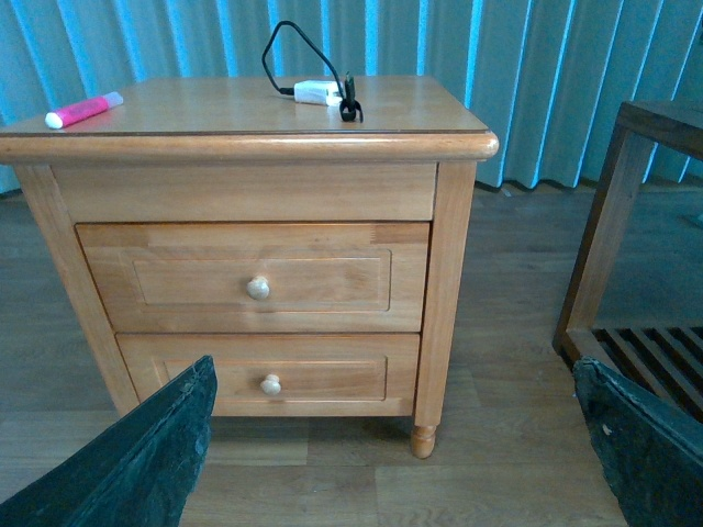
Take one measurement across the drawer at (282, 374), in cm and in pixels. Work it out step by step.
Physical size ~ 36.8 cm
Edges: (131, 374), (415, 375)
Apparent size = sqrt((415 - 131)**2 + (375 - 374)**2) = 284 px
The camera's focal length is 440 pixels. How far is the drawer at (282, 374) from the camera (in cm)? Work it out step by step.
Distance from the camera = focal length * physical size / apparent size = 440 * 36.8 / 284 = 57.0 cm
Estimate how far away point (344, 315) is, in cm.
50.8
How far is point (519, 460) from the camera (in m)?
0.662
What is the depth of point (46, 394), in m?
0.783
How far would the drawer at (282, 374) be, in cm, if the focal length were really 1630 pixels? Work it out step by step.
Distance from the camera = focal length * physical size / apparent size = 1630 * 36.8 / 284 = 211.2 cm
